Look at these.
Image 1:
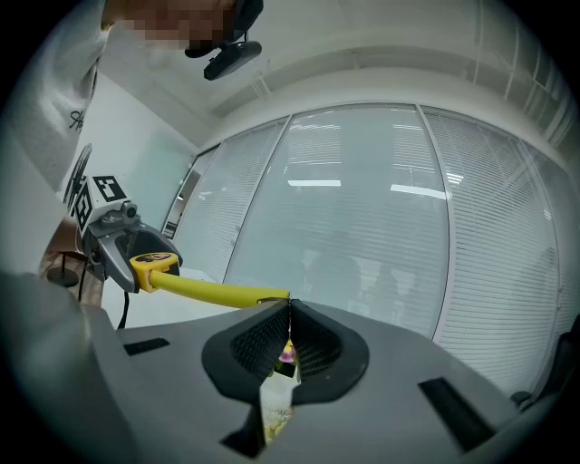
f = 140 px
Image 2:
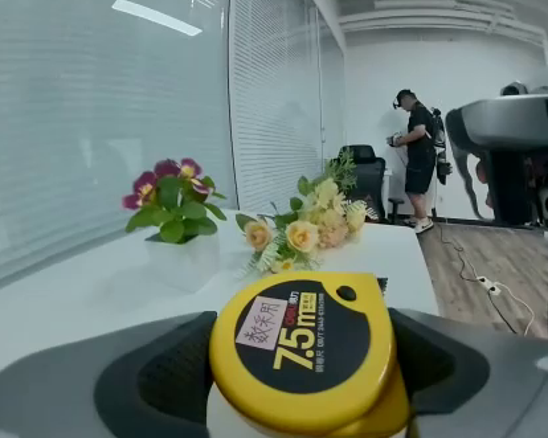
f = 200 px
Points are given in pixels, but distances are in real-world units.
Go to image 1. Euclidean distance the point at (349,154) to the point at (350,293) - 71.5 centimeters.
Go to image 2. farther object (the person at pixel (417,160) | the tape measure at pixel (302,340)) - The person.
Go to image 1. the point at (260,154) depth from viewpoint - 104.0 centimeters.
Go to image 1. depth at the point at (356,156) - 66.4 centimeters.
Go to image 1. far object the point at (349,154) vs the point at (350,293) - The point at (349,154).
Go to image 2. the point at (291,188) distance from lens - 117.8 centimeters.
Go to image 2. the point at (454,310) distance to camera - 92.1 centimeters.
